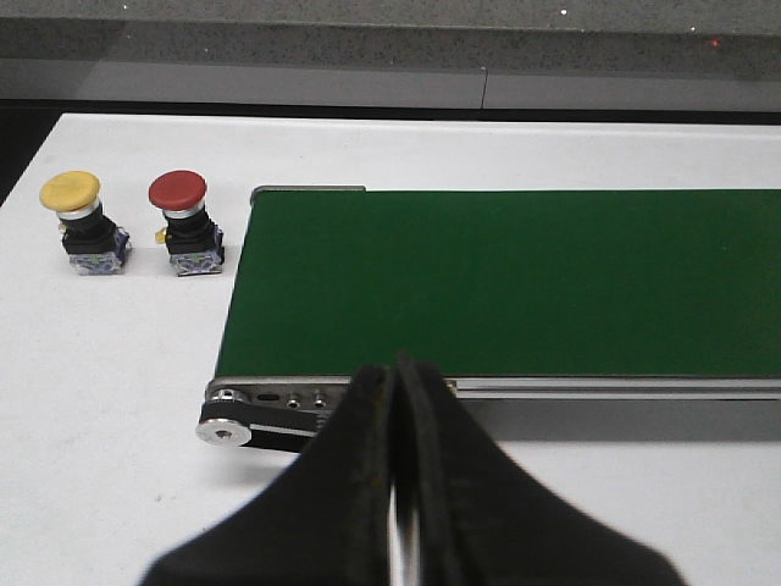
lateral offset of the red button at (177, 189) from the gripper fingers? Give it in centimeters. left 14.1 centimeters
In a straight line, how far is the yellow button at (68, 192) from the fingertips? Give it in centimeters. approximately 37.1 centimeters
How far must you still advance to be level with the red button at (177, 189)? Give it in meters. approximately 0.308 meters
